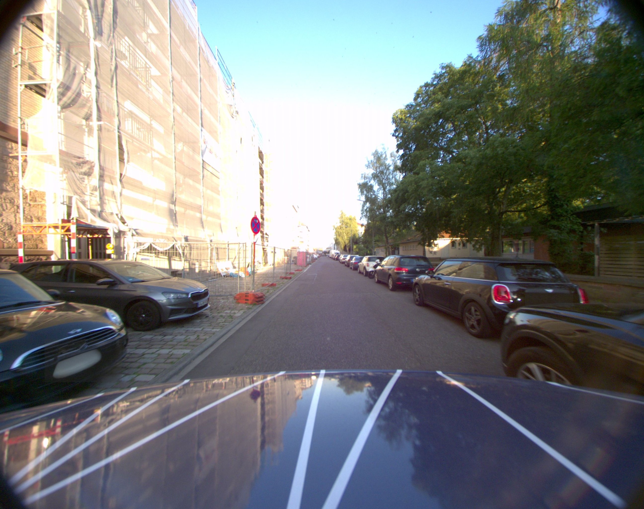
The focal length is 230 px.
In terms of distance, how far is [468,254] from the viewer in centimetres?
3317

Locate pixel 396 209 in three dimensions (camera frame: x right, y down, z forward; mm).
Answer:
(5394, -3454, 16546)

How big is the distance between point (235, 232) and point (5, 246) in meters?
12.5

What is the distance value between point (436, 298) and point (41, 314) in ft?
22.4

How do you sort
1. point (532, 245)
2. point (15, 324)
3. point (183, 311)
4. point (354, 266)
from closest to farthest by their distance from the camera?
1. point (15, 324)
2. point (183, 311)
3. point (354, 266)
4. point (532, 245)

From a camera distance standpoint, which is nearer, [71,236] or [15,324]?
[15,324]

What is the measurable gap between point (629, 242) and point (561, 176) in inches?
157

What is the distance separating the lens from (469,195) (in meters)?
11.1

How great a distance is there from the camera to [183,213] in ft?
45.5

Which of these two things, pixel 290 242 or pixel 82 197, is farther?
pixel 290 242

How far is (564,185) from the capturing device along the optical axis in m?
5.99

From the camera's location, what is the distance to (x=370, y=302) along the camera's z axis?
24.6ft

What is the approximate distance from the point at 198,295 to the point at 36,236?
5.36m

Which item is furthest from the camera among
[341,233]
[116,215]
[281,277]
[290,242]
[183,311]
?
[341,233]

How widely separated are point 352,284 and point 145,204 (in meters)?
11.2

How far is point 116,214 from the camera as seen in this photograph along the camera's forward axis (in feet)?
26.8

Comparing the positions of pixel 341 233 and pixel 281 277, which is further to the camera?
pixel 341 233

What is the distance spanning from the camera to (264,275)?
17.4m

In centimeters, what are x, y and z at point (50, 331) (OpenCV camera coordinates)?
(-310, 84, 257)

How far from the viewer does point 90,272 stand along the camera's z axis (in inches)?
183

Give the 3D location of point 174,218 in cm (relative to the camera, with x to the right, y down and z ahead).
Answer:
(-741, -190, 1128)

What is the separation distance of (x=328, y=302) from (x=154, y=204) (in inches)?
423

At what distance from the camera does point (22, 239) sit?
248 inches
